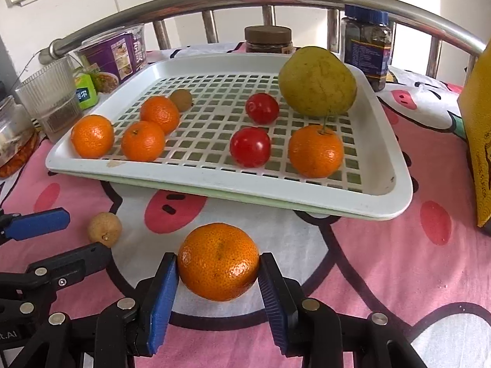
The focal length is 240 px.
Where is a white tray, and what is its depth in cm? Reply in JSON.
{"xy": [371, 186], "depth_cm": 14.1}
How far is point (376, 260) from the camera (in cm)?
12.1
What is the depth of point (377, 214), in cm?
10.4
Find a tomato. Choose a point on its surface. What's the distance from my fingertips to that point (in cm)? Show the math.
Where the fingertips would meet: at (217, 263), depth ≈ 12.9 cm
Tomato: at (250, 144), depth ≈ 15.6 cm
Forward = object depth - fingertip depth = 15.6 - 12.9 = 2.7 cm
Right of the fingertips ≈ 2.2 cm
Down from the fingertips ≈ -7.3 cm
Straight-line distance = √(forward² + right² + down²) = √(2.7² + 2.2² + (-7.3)²) = 8.1 cm
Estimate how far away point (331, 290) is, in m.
0.118
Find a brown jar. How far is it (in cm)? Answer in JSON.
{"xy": [261, 39], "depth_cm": 27.2}
